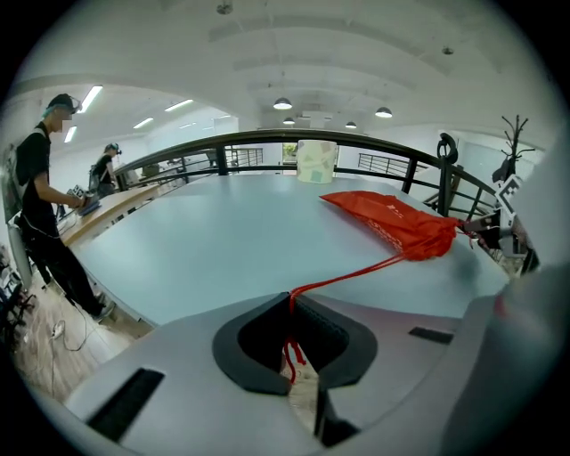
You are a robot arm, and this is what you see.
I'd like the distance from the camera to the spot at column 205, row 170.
Approx. 0.879 m.
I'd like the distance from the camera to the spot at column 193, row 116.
Approx. 3.479 m.
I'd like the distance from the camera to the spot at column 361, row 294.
Approx. 0.137 m.
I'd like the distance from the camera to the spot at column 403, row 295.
Approx. 0.127 m.
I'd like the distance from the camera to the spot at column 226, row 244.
Approx. 0.214 m.
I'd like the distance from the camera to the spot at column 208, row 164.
Approx. 3.441 m.
